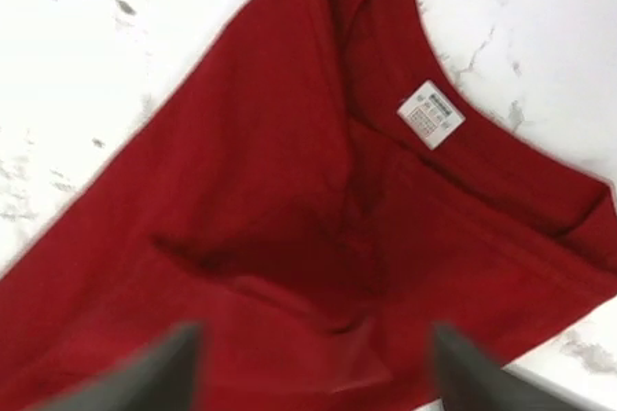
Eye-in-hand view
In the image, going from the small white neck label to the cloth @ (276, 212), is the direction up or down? Down
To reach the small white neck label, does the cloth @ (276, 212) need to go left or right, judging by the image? Right
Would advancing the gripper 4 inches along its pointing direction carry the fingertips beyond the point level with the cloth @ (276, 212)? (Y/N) N
